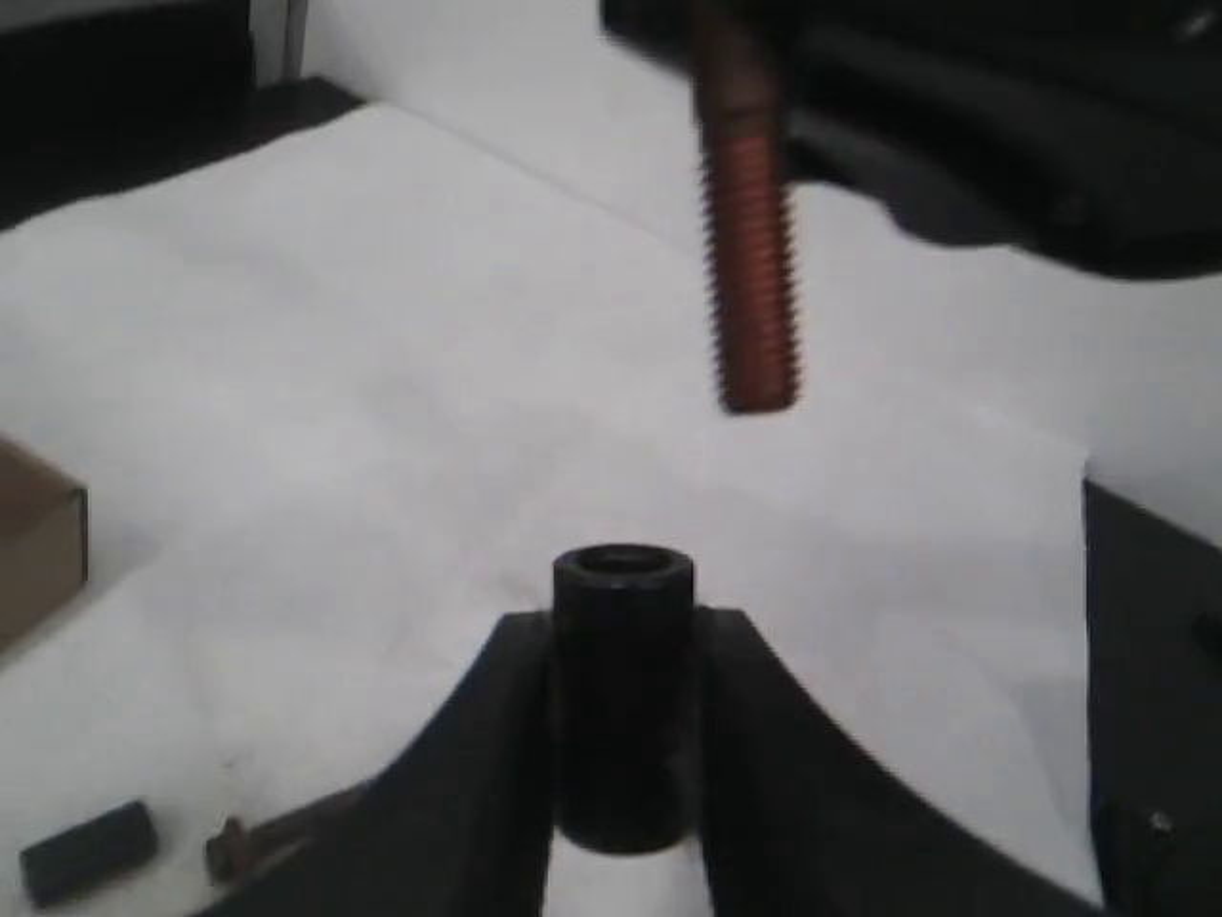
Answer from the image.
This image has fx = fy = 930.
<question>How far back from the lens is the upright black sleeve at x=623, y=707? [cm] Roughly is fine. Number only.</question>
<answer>10</answer>
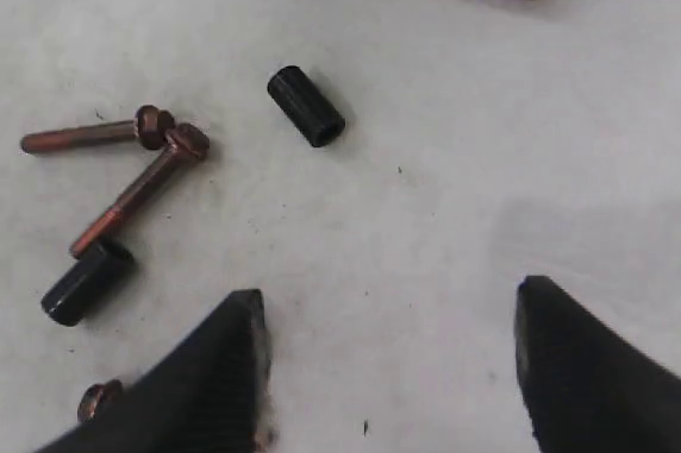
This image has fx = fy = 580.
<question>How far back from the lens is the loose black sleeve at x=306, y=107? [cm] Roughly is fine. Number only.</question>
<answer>24</answer>
